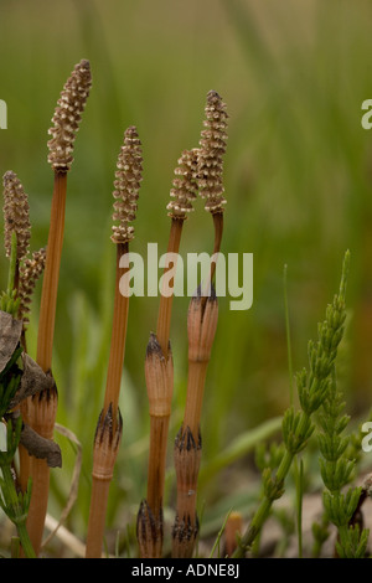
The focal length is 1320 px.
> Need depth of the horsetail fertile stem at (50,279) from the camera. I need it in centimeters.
32.9cm.
